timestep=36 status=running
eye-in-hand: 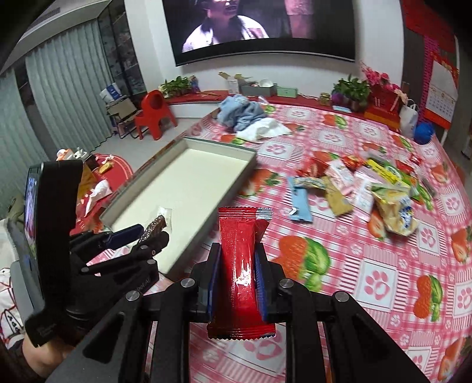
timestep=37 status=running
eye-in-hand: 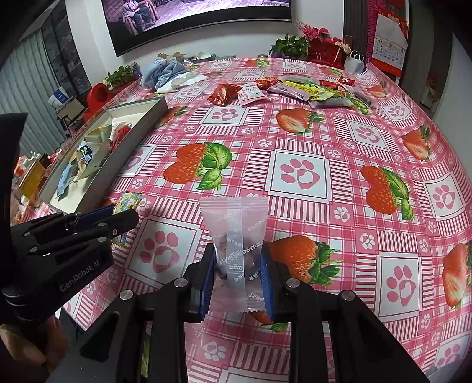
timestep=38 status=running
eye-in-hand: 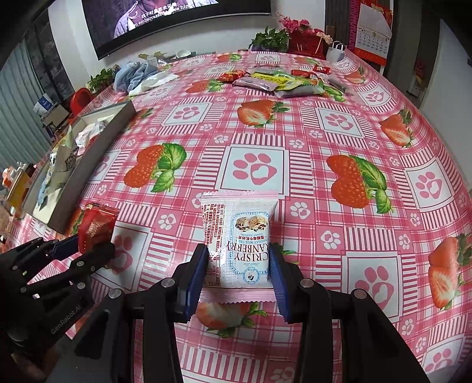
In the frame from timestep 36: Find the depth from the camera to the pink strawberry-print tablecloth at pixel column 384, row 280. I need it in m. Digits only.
0.183
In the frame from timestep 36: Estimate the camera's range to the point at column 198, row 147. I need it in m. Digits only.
0.438
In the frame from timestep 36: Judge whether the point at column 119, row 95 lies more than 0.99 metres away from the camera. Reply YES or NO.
YES.
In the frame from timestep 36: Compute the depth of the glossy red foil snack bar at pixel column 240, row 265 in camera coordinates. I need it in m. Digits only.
0.102
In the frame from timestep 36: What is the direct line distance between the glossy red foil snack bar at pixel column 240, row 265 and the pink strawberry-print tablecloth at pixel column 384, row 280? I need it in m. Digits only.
0.239
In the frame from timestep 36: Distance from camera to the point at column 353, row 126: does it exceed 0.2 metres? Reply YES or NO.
YES.
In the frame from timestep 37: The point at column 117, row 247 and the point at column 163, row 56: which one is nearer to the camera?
point at column 117, row 247
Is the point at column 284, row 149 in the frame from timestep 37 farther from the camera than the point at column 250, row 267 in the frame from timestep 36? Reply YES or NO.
YES.
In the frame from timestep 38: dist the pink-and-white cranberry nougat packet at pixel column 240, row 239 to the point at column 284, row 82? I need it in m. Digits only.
0.340
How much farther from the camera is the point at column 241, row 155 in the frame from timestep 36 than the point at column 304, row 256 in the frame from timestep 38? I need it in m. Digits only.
0.245
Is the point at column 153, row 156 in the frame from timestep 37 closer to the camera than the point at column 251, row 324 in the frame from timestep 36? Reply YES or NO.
NO.
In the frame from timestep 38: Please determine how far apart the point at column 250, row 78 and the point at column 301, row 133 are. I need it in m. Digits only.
0.185
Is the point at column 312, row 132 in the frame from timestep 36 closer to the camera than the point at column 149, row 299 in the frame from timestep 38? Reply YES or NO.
NO.
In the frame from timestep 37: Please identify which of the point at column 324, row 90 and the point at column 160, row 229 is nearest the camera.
point at column 160, row 229
